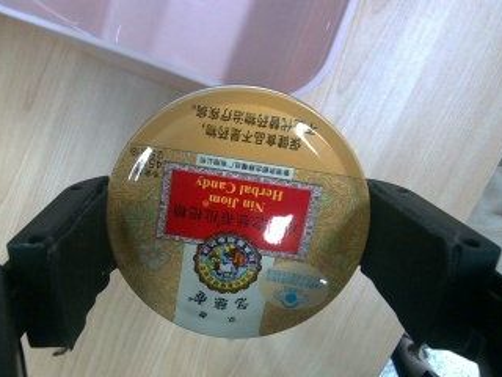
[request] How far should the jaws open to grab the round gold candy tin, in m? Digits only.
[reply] 0.067
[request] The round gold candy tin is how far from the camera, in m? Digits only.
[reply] 0.085
